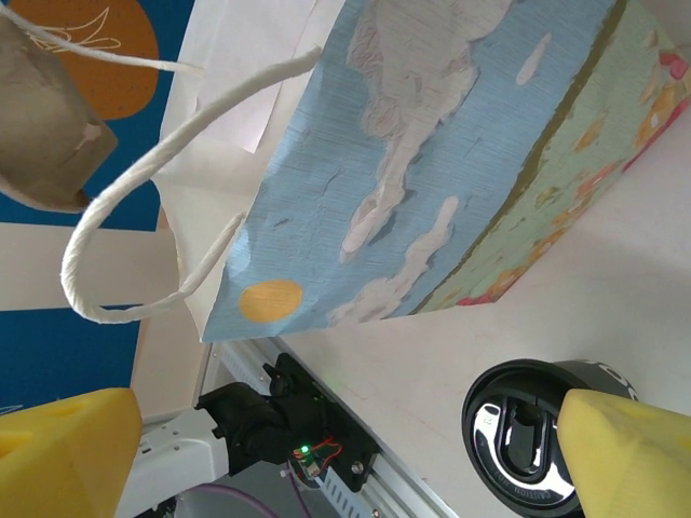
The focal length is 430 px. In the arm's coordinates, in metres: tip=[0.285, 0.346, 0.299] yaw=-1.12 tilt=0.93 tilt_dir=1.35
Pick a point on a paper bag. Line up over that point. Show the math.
Paper bag: pixel (454, 162)
Where the gripper would land: (648, 326)
Error right in the image ≈ -0.032 m
Error up in the image ≈ 0.082 m
Image right, in the arm's axes = (cos(yaw), sin(yaw)) = (cos(-1.12), sin(-1.12)) = (0.436, -0.900)
Image up, in the arm's axes = (-sin(yaw), cos(yaw)) = (0.900, 0.436)
Move = error right × image right + error up × image up = -0.032 × (0.436, -0.900) + 0.082 × (0.900, 0.436) = (0.060, 0.065) m
Target = tip + move = (0.285, 0.346) + (0.060, 0.065) = (0.345, 0.411) m
Length of the move = √(0.060² + 0.065²) = 0.088 m
Lined up to begin with (within 0.02 m)? 0.088 ≥ 0.02, so no
